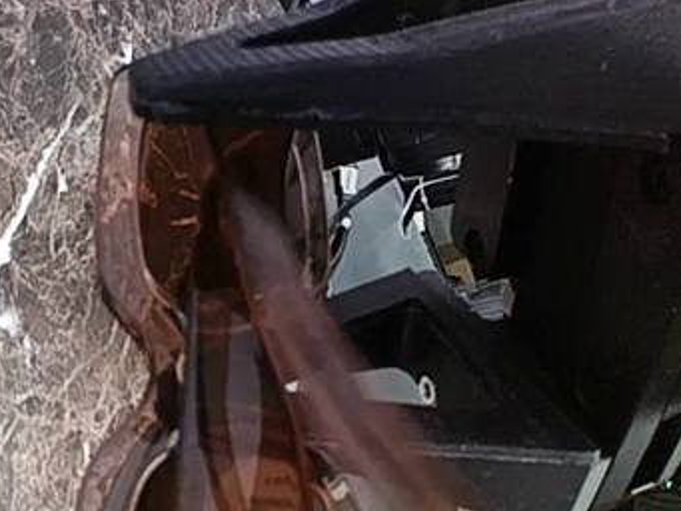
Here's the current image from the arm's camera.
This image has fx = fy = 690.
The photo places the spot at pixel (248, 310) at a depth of 3.7 inches.
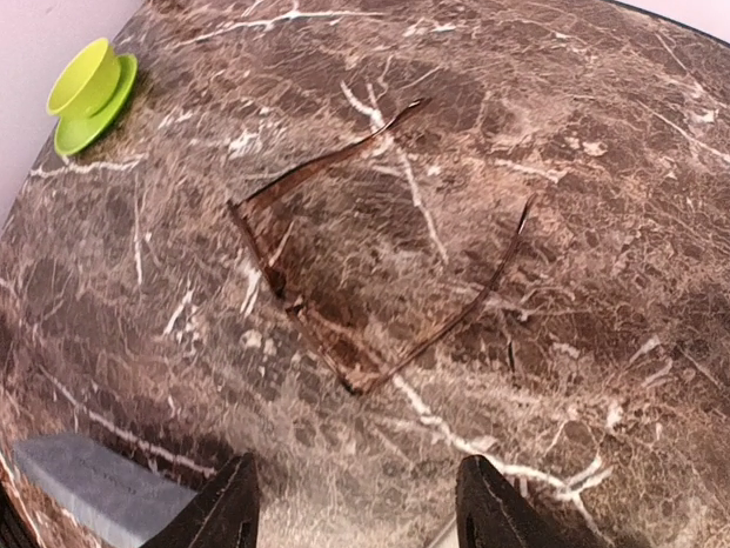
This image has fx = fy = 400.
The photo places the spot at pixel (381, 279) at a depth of 9.5 inches.
